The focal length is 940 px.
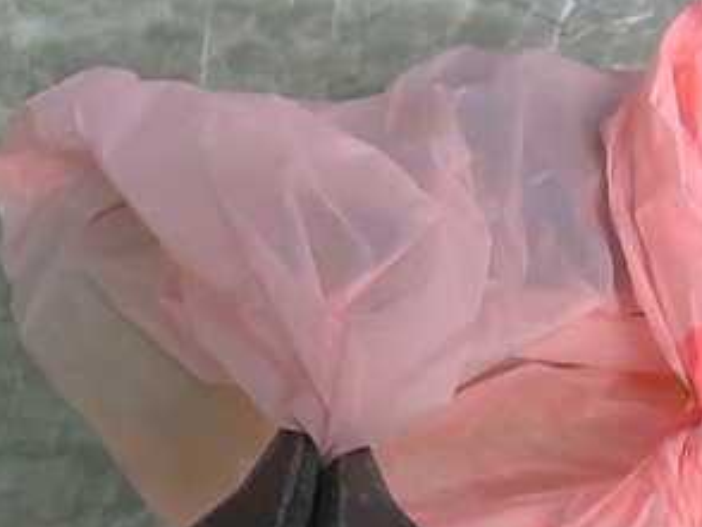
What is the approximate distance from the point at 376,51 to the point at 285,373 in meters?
0.149

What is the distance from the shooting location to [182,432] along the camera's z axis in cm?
21.0

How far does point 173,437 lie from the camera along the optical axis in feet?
0.696

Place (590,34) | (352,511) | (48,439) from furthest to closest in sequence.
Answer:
(590,34), (48,439), (352,511)

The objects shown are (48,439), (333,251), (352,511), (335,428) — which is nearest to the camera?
(352,511)

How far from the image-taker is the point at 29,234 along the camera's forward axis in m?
0.220

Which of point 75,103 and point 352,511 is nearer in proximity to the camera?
point 352,511

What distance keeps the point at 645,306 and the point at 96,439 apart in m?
0.143

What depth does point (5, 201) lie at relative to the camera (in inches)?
8.72

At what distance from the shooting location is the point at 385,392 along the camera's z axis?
15.4cm

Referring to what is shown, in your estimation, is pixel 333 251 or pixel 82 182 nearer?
pixel 333 251

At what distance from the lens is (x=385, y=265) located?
0.169 metres

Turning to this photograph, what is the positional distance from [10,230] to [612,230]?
14.0cm

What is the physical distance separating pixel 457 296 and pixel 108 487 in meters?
0.126

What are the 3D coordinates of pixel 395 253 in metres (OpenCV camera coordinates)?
(0.008, -0.002, 0.171)

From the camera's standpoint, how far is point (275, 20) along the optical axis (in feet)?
0.860

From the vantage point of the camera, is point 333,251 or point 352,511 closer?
point 352,511

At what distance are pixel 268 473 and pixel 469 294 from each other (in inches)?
2.77

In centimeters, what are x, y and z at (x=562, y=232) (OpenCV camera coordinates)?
(4.9, -0.7, 21.5)

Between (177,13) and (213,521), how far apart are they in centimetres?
17.8

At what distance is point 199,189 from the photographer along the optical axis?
0.187 m

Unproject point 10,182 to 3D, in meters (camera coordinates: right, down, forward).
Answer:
(-0.079, -0.019, 0.220)

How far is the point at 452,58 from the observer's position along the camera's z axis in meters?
0.276
